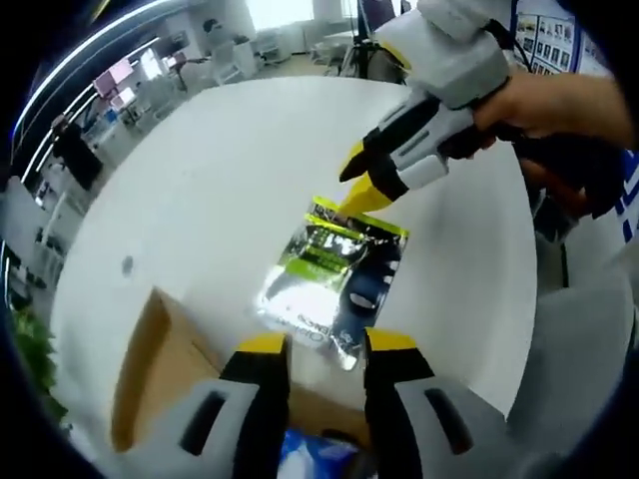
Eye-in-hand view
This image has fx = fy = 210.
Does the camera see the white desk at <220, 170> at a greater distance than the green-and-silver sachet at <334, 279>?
Yes

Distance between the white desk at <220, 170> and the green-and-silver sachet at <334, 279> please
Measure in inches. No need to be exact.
11

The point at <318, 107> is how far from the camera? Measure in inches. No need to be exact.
16

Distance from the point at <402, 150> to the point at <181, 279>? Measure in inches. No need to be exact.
11

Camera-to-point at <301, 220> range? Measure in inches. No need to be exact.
10

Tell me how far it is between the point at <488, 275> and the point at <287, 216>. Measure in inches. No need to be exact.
10

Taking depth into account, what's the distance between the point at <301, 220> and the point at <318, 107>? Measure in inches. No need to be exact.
12

